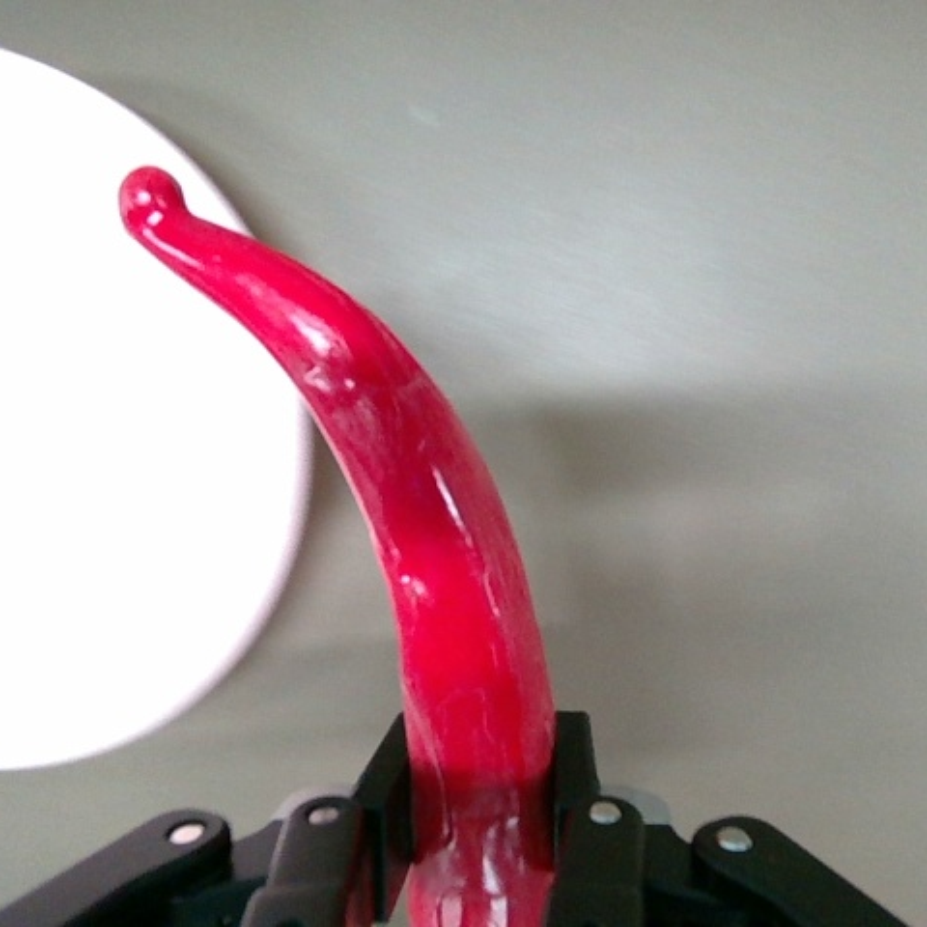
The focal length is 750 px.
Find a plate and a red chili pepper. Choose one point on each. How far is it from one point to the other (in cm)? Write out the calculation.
Plate: pixel (111, 443), depth ~ 22.3 cm
Red chili pepper: pixel (479, 709), depth ~ 12.3 cm
Gap across the image ~ 12.7 cm
Depth gap = 22.3 - 12.3 = 10.0 cm
Total distance = sqrt(gap across the image**2 + depth gap**2) = sqrt(12.7**2 + 10.0**2) = 16.2 cm
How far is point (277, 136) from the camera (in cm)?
21.6
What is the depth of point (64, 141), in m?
0.21
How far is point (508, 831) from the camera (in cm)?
12.6
